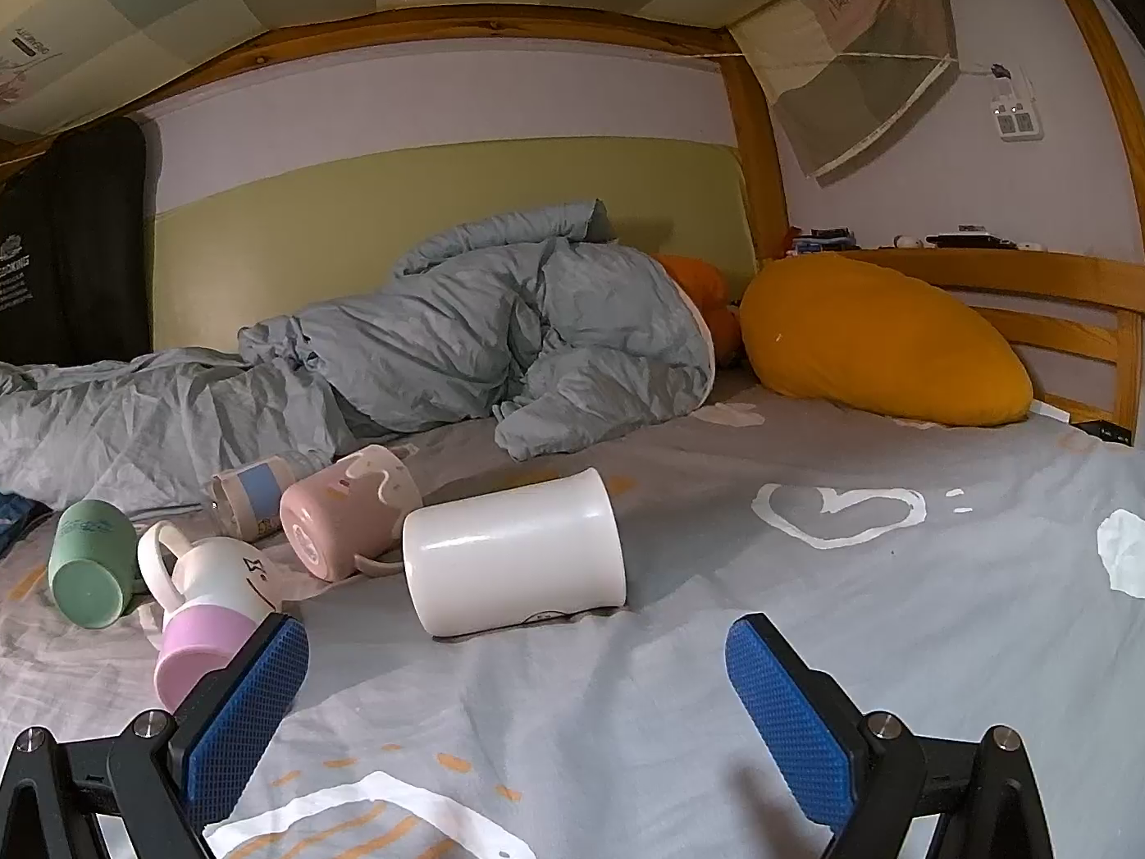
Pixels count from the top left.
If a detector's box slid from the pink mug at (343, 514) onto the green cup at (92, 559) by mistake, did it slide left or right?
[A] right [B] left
B
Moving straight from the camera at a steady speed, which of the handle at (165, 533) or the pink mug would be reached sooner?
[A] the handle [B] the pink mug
A
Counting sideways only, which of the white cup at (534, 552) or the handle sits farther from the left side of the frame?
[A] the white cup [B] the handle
A
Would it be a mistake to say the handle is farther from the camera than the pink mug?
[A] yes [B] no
A
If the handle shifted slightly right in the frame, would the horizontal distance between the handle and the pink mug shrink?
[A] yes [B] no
A
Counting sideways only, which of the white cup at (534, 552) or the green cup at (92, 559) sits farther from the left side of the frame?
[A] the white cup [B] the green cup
A
